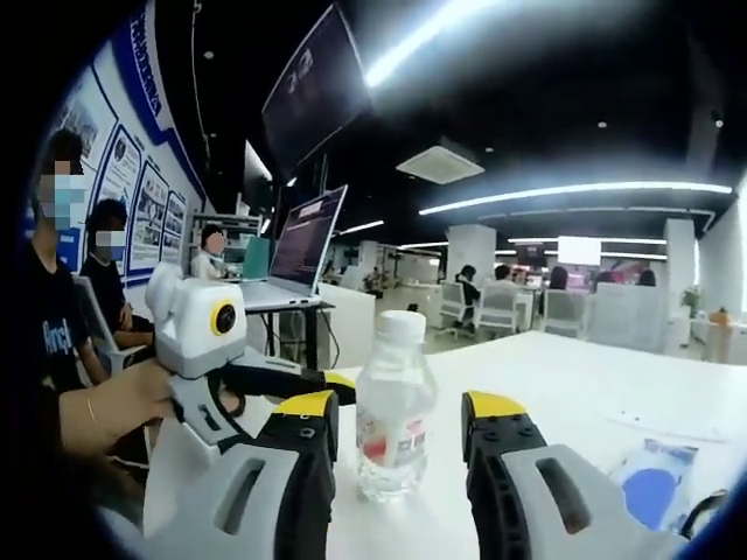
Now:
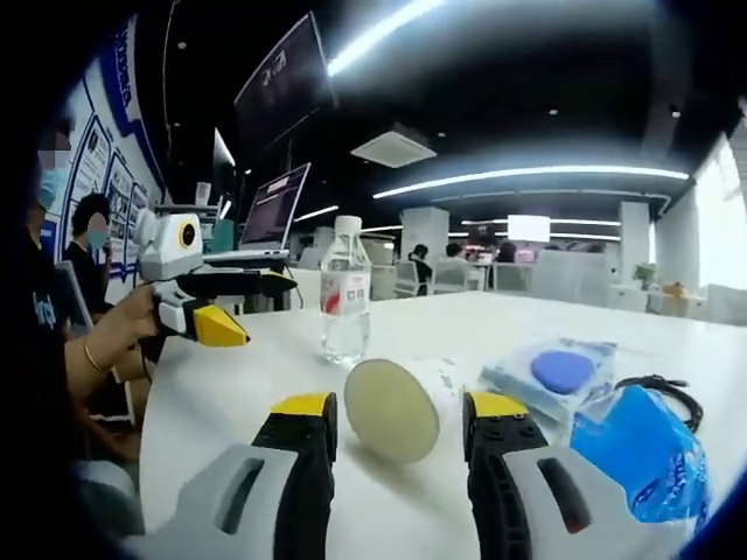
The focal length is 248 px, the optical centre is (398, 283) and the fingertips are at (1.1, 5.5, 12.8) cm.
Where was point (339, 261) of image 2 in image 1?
[388, 384]
